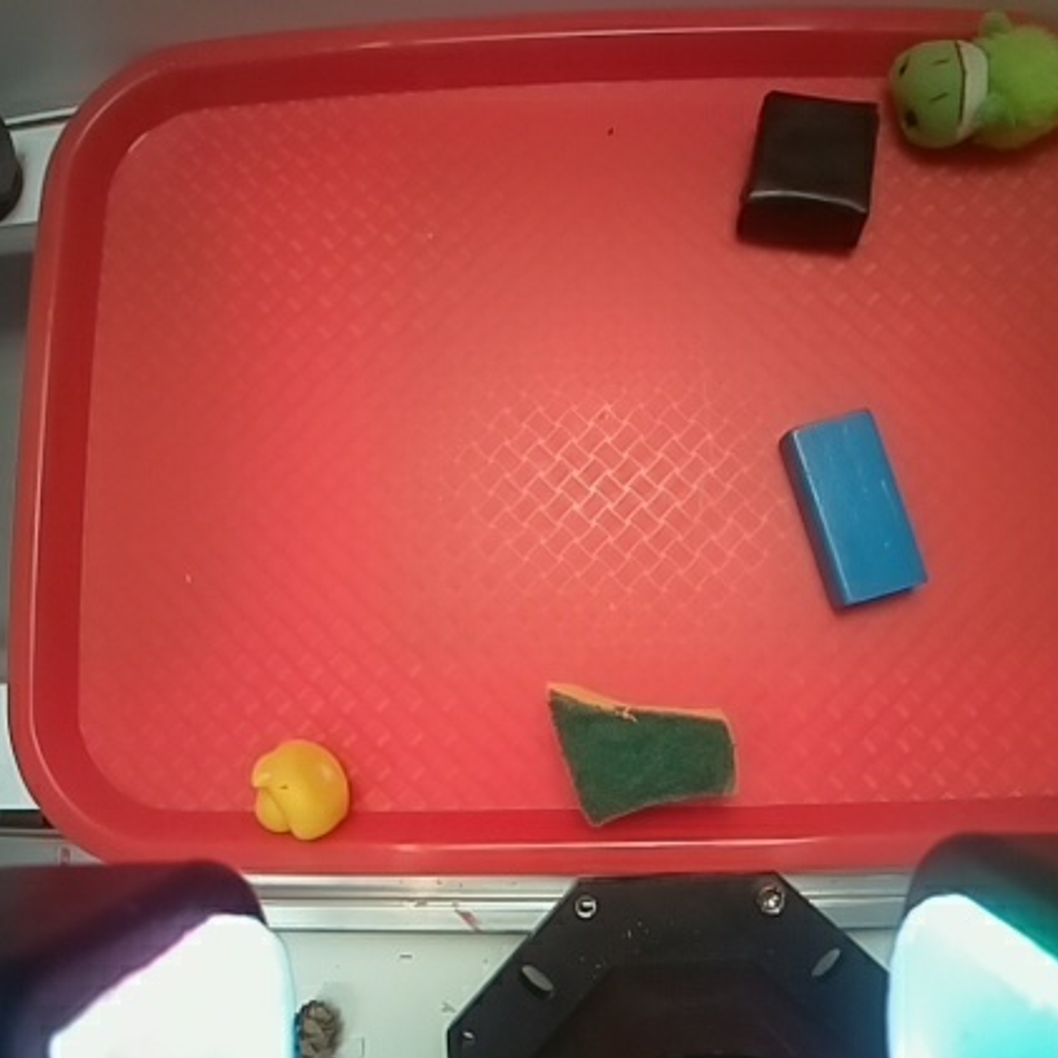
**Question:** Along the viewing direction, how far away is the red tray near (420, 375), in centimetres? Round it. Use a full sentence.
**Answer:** The camera is separated from the red tray near (420, 375) by 31 centimetres.

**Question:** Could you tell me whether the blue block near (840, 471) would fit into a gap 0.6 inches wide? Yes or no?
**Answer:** No.

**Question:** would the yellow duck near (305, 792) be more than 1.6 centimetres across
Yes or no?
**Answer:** Yes.

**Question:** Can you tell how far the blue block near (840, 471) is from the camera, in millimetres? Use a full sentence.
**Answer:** From the lens, the blue block near (840, 471) is about 280 millimetres away.

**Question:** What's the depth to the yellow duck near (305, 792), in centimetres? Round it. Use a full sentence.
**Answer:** Measured from the camera, the yellow duck near (305, 792) is 27 centimetres away.

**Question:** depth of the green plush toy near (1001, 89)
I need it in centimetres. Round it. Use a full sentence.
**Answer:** Seen from the camera, the green plush toy near (1001, 89) lies at a depth of 28 centimetres.

